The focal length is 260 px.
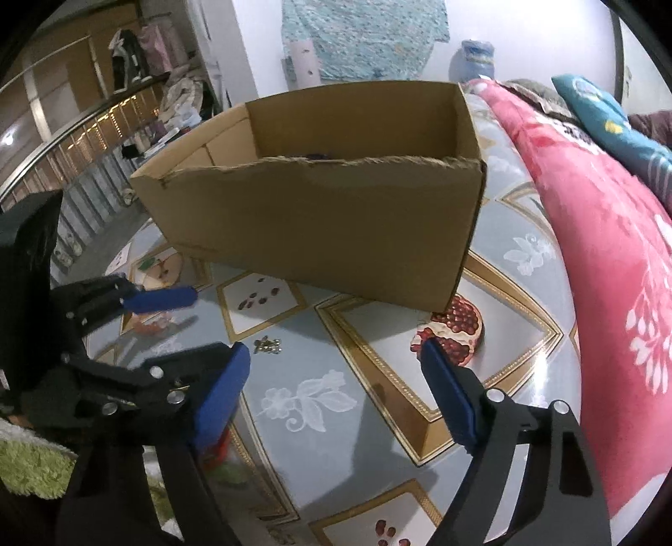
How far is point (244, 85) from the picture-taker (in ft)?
4.639

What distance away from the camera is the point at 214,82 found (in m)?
1.395

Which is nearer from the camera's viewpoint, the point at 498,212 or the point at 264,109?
the point at 498,212

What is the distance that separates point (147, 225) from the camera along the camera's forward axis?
34.3 cm

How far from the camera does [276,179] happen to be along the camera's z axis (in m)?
0.125

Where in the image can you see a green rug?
[30,466]

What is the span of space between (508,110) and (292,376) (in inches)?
25.09

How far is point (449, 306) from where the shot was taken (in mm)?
157

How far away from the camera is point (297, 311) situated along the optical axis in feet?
0.627

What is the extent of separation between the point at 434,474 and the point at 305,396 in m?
0.092

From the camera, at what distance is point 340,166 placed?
10.6 cm

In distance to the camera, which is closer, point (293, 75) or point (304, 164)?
point (304, 164)

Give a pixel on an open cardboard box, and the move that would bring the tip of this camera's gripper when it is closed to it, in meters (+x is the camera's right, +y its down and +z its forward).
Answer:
(319,219), offset (-0.009, -0.069, 0.009)

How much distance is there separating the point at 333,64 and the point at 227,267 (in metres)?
2.203

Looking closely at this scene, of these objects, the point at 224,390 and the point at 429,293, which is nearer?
the point at 224,390

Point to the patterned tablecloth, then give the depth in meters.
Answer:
(336, 420), 0.136 meters

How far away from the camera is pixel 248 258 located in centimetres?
20.6

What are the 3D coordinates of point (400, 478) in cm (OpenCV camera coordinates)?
(3.6, 10.9, 10.7)

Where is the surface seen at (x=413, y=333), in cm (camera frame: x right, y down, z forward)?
(5.4, 3.7, 16.4)

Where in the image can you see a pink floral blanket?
(609, 273)

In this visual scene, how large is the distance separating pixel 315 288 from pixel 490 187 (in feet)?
0.699
